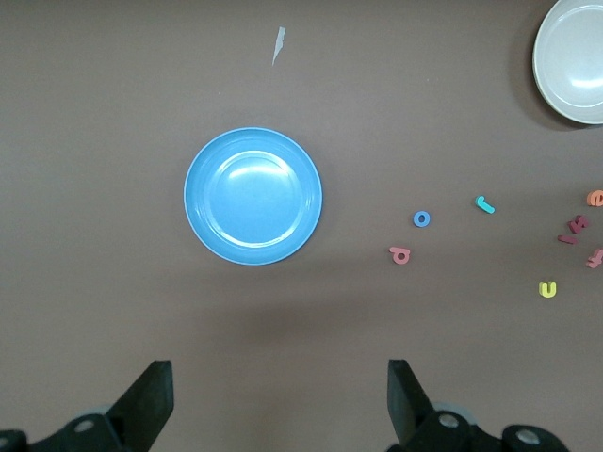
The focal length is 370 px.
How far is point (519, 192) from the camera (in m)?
0.56
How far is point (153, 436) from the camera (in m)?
0.13
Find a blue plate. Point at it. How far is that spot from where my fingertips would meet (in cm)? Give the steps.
Where the fingertips would meet: at (281, 368), depth ~ 16.4 cm
Blue plate: at (252, 184), depth ~ 54.0 cm
Ahead = object depth - fingertip depth = 54.0 - 16.4 = 37.6 cm
Right of the fingertips ~ -6.7 cm
Down from the fingertips ~ -13.0 cm
Distance = sqrt(ahead**2 + right**2 + down**2) = sqrt(37.6**2 + (-6.7)**2 + (-13.0)**2) = 40.3 cm
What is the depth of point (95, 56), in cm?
51.6
